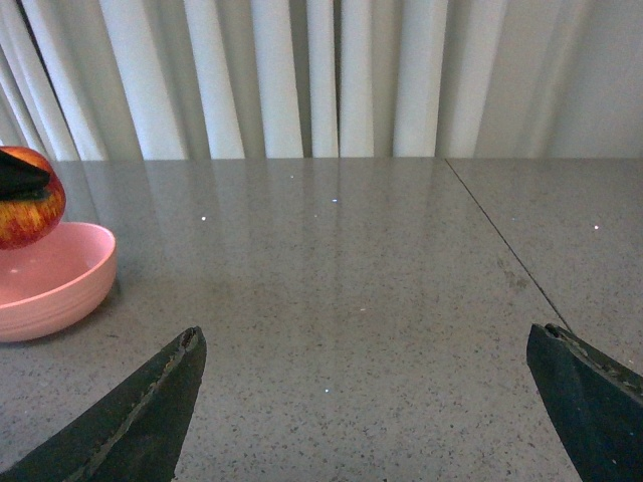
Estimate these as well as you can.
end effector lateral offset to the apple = 7.0 inches to the left
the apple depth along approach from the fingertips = 5.1 inches
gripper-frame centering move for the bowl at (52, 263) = 10.4 inches to the left, then 5.3 inches down
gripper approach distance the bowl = 9.5 inches
